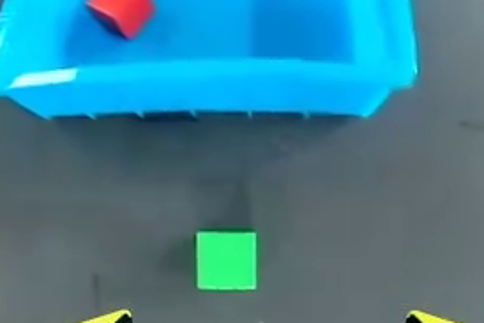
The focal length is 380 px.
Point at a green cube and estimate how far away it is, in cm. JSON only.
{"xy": [225, 253], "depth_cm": 18.6}
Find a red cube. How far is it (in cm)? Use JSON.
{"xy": [122, 6], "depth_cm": 19.9}
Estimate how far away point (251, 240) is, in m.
0.188
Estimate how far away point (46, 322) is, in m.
0.202
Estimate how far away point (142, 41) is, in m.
0.226
